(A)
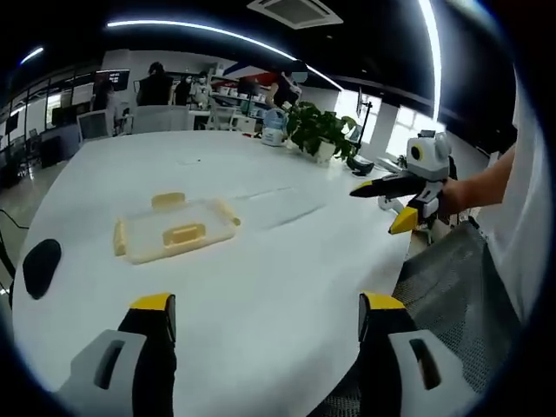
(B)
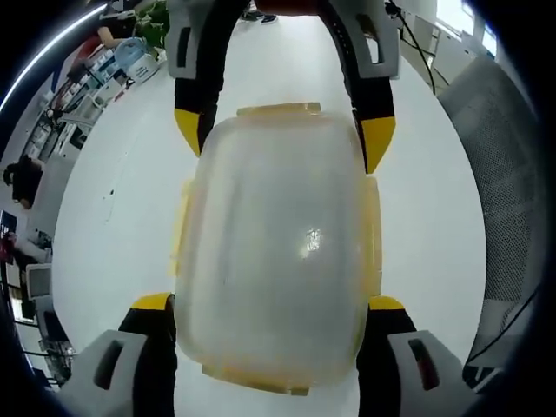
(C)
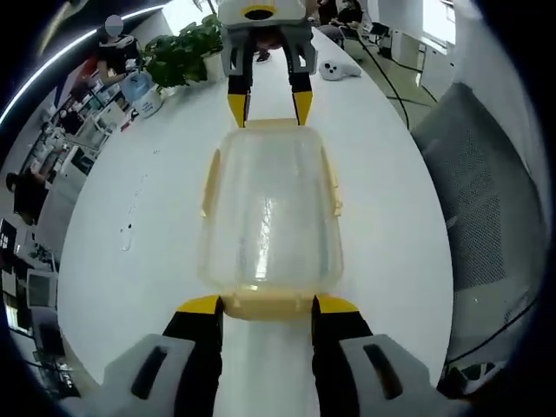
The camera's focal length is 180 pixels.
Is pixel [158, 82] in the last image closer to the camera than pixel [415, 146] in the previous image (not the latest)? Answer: No
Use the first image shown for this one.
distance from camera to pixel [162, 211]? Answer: Roughly 11.0 inches
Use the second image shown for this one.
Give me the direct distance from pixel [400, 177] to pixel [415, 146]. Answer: Roughly 2.3 inches
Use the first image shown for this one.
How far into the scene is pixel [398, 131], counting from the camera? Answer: Roughly 183.0 inches
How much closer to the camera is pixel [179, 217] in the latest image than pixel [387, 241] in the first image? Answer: 3.4 inches
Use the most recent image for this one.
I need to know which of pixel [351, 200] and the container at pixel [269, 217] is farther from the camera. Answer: Pixel [351, 200]
